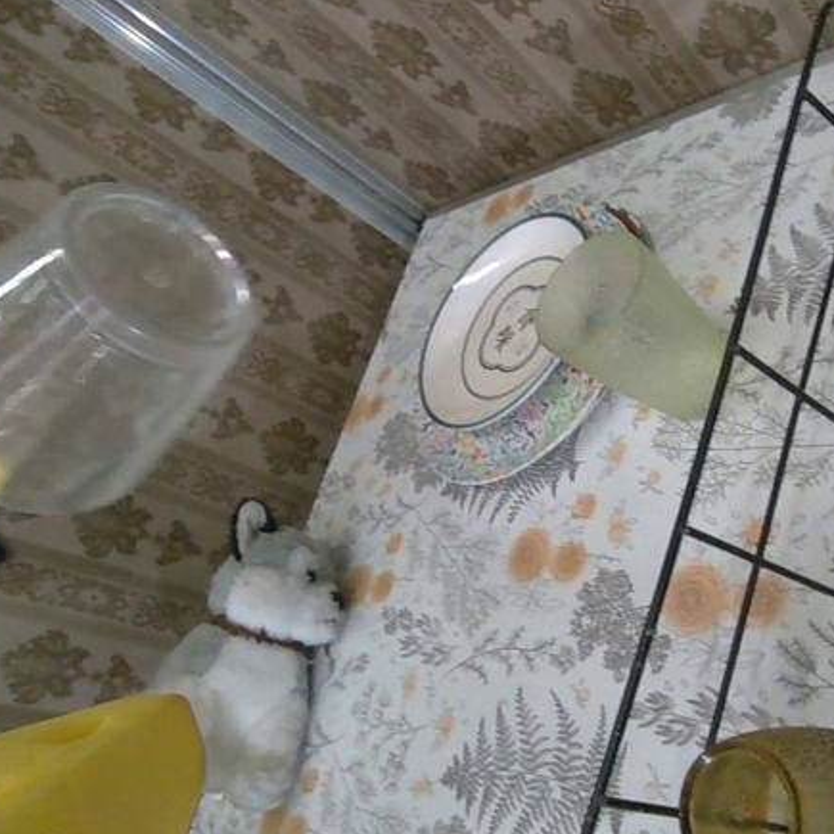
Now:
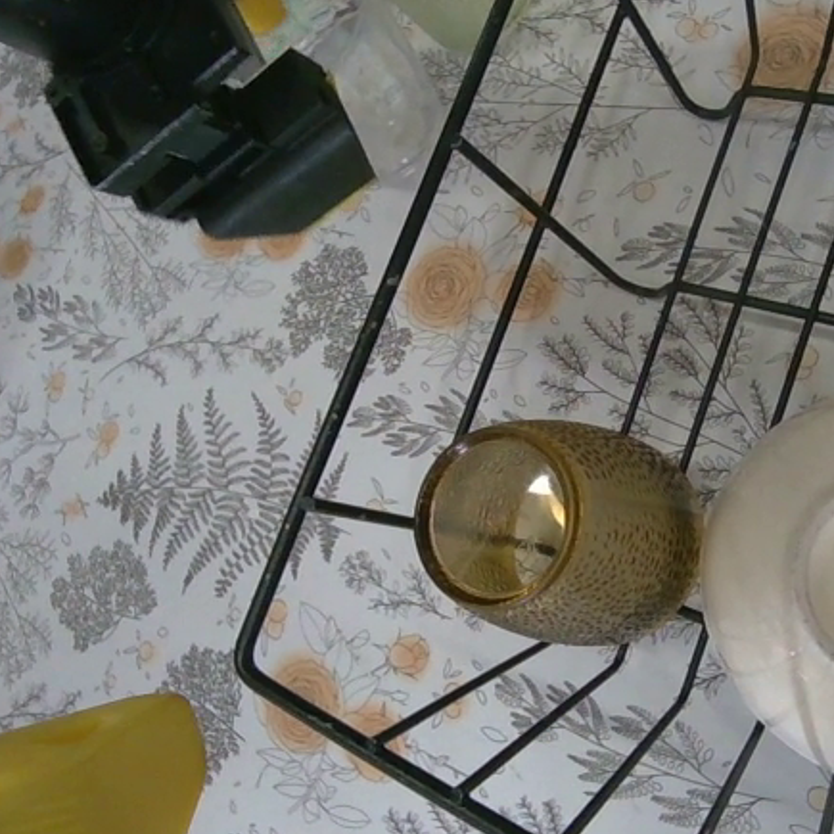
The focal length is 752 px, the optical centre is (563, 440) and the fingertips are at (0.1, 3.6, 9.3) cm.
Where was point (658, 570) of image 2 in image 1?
out of view
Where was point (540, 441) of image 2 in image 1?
[765, 753]
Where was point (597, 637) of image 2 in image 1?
out of view
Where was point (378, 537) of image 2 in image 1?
[656, 818]
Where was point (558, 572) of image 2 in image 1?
out of view
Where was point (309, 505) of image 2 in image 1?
[602, 801]
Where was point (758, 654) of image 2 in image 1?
out of view
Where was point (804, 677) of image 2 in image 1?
out of view
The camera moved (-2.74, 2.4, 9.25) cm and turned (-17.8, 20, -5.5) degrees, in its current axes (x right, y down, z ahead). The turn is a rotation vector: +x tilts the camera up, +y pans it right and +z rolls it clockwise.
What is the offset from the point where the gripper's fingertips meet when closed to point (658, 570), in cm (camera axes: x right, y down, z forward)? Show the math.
Same point in image 1: out of view, so can't triangulate
Depth ≈ 21.4 cm
Right of the camera = (x − centre x) × depth ÷ focal length = (658 − 563) × 21.4 ÷ 752 = 2.7 cm
Down from the camera = (y − centre y) × depth ÷ focal length = (570 − 440) × 21.4 ÷ 752 = 3.7 cm
Offset = (right, down, depth) − fingertips = (2.7, 3.7, 21.4) − (0.1, 3.6, 9.3) = (2.6, 0.1, 12.1) cm
Between the fingers? no
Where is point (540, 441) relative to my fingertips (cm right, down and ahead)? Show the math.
Same point in image 1: (765, 753)
Lens distortion: small
Without the rotation = (765, 753) rotated by (17.8, -20, 5.5) degrees = (474, 501)
Disparity in x = 474 − 540 = -66 px
Pixels from centre = 474 − 563 = -89 px
Depth = (focal length × move right − pixels from centre × move ahead) ÷ disparity = (752 × (-2.74) − (-89) × 9.25) ÷ (-66) = (-2060.48 − (-823.25)) ÷ (-66) = -1237.23 ÷ (-66) = 18.7 cm
Right of the camera = (x − centre x) × depth ÷ focal length = (540 − 563) × 18.7 ÷ 752 = -0.6 cm
Down from the camera = (y − centre y) × depth ÷ focal length = (441 − 440) × 18.7 ÷ 752 = 0.0 cm
Offset = (right, down, depth) − fingertips = (-0.6, 0.0, 18.7) − (0.1, 3.6, 9.3) = (-0.7, -3.6, 9.4) cm
Between the fingers? no
